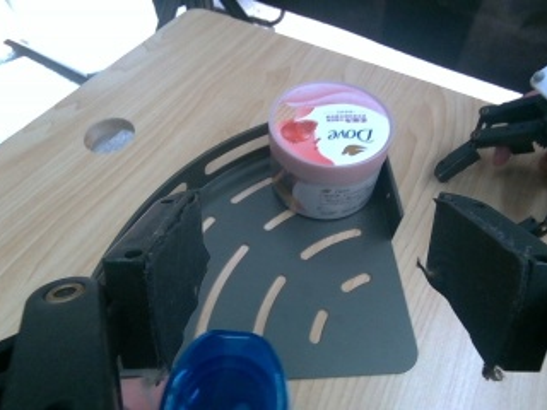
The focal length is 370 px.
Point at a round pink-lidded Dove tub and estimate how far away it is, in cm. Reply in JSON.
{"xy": [330, 127], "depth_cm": 28.1}
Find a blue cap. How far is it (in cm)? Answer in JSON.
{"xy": [226, 376], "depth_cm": 9.9}
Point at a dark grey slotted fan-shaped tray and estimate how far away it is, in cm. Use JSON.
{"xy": [317, 299], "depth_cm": 27.8}
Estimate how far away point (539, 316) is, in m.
0.07
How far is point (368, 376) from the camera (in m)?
0.25
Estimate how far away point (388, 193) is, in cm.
30.4
